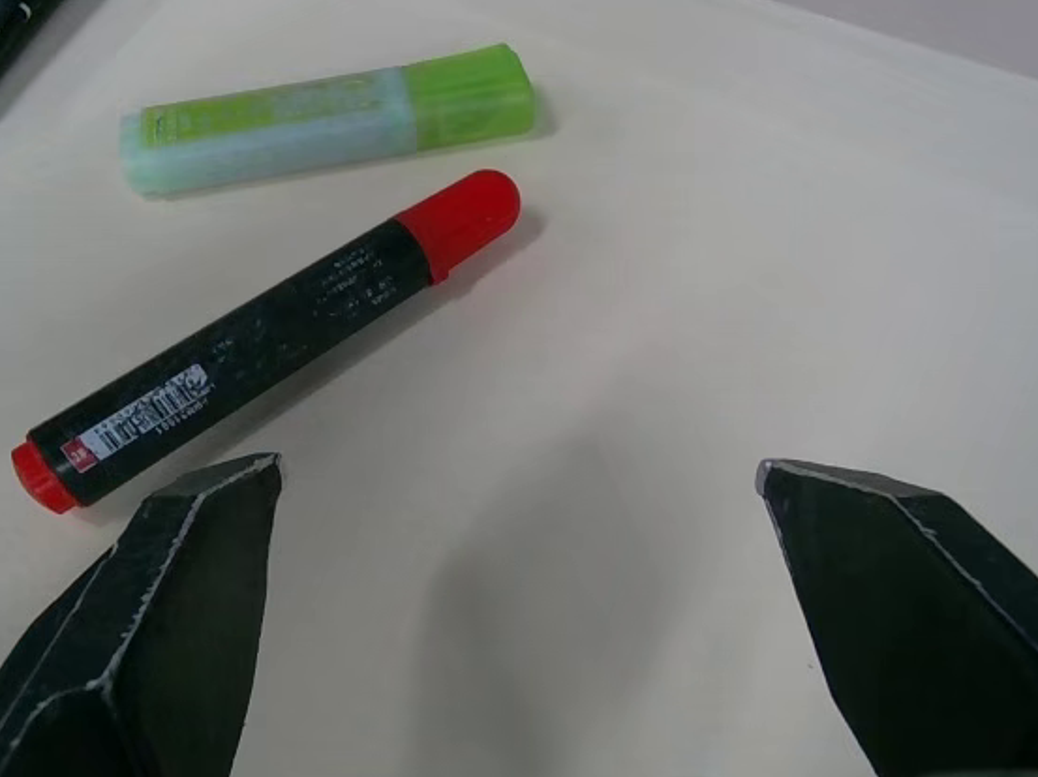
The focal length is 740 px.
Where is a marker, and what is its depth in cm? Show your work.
Pixel: (269, 340)
Endpoints: (24, 489), (518, 196)
Apparent size = sqrt((518 - 24)^2 + (489 - 196)^2) = 574 px
Physical size: about 12.9 cm
Depth = focal length * physical size / apparent size = 740 * 12.9 / 574 = 16.6 cm
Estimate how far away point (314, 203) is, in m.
0.20
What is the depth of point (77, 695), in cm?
5.6
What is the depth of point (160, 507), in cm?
7.5
